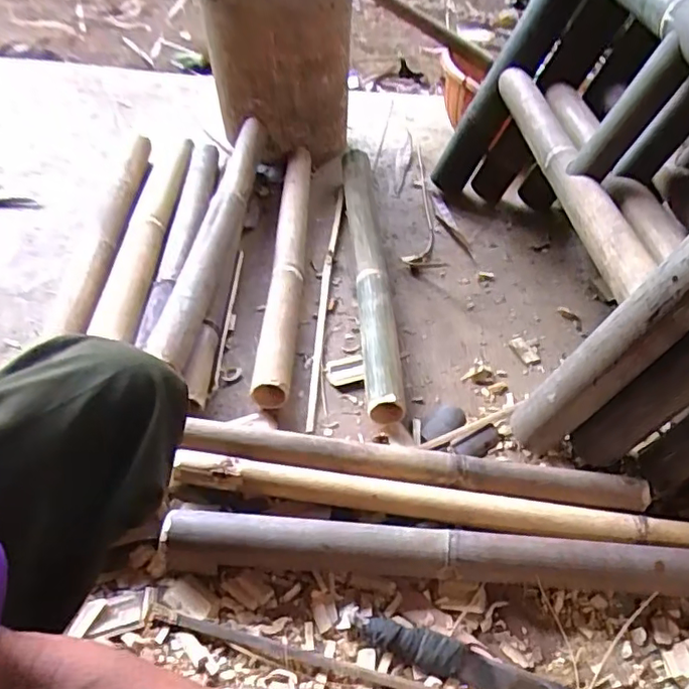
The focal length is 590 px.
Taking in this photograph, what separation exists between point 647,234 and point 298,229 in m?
0.58

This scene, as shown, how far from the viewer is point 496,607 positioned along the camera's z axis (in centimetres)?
60.1

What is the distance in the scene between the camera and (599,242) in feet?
2.28

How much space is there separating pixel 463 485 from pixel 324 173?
2.545ft

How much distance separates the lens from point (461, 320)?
957mm

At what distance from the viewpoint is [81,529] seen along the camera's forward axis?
461 mm

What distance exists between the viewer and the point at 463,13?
2375 mm

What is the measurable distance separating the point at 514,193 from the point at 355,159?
0.31 meters

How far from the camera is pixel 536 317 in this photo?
0.94 metres

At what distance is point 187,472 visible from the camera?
69.2cm

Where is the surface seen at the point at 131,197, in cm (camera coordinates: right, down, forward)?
(-36.4, -24.8, 113.2)

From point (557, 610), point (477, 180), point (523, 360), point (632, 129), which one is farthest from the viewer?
point (477, 180)

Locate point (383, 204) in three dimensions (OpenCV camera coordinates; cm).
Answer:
(8.2, -26.7, 119.8)

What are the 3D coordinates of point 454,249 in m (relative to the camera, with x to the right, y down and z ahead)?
(0.200, -0.165, 1.061)

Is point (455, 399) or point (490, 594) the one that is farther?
point (455, 399)

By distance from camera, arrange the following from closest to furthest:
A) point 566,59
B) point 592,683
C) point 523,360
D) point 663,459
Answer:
point 592,683
point 663,459
point 523,360
point 566,59

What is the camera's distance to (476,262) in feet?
3.41

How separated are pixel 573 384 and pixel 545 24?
2.087 feet

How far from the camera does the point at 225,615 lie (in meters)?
0.61

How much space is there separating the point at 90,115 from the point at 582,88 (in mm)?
1067

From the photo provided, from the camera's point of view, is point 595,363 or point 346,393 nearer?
point 595,363

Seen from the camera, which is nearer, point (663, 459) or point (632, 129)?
point (663, 459)

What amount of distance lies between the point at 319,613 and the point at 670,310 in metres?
0.49
